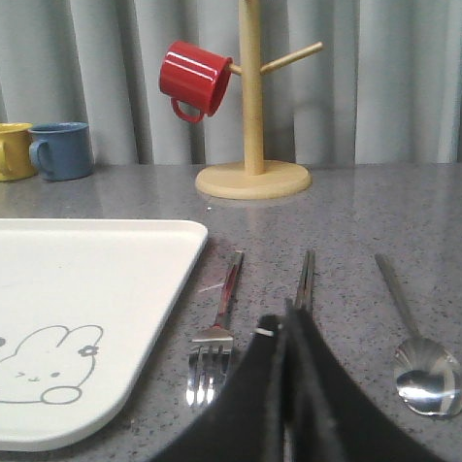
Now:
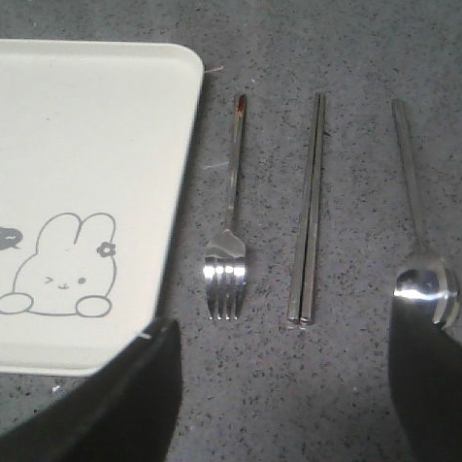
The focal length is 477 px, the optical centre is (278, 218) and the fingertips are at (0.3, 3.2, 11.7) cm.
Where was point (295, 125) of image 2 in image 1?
[287, 269]
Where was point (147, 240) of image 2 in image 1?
[132, 343]
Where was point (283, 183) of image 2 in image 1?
[275, 305]
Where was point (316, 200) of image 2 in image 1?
[308, 314]
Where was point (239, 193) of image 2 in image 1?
[231, 311]
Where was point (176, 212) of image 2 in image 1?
[165, 322]
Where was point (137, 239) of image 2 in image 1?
[122, 342]
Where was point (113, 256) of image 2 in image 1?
[93, 356]
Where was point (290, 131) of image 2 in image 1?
[283, 273]
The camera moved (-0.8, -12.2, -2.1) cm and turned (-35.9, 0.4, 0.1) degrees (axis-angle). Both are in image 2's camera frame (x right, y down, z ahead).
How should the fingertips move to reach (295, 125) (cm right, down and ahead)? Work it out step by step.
Same point in image 1: (287, 269)
Lens distortion: small
Without the rotation = (287, 269) rotated by (35.9, -0.4, -0.1) degrees = (284, -55)
Disparity in y = -55 − 125 = -180 px
Pixels from centre = -55 − 218 = -273 px
Depth = (focal length × move down − pixels from centre × move ahead) / disparity = (477 × (-12.2) − (-273) × (-2.1)) / (-180) = (-5819.4 − 573.3) / (-180) = -6392.7 / (-180) = 35.5 cm
Right of the camera = (x − centre x) × depth / focal length = (295 − 278) × 35.5 / 477 = 1.3 cm
Down from the camera = (y − centre y) × depth / focal length = (125 − 218) × 35.5 / 477 = -6.9 cm
From the fingertips = (right, down, depth) − fingertips = (1.3, -6.9, 35.5) − (0.3, 3.2, 11.7) = (1.0, -10.1, 23.8) cm
Would the fingertips close on that exact spot? no
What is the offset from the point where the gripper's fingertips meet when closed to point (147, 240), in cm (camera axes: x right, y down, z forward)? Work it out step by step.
Same point in image 1: (132, 343)
Lens distortion: small
Without the rotation = (132, 343) rotated by (35.9, -0.4, -0.1) degrees = (123, 33)
Disparity in y = 33 − 240 = -207 px
Pixels from centre = 33 − 218 = -185 px
Depth = (focal length × move down − pixels from centre × move ahead) / disparity = (477 × (-12.2) − (-185) × (-2.1)) / (-207) = (-5819.4 − 388.5) / (-207) = -6207.9 / (-207) = 30.0 cm
Right of the camera = (x − centre x) × depth / focal length = (147 − 278) × 30.0 / 477 = -8.2 cm
Down from the camera = (y − centre y) × depth / focal length = (240 − 218) × 30.0 / 477 = 1.4 cm
From the fingertips = (right, down, depth) − fingertips = (-8.2, 1.4, 30.0) − (0.3, 3.2, 11.7) = (-8.5, -1.8, 18.3) cm
Would the fingertips close on that exact spot? no
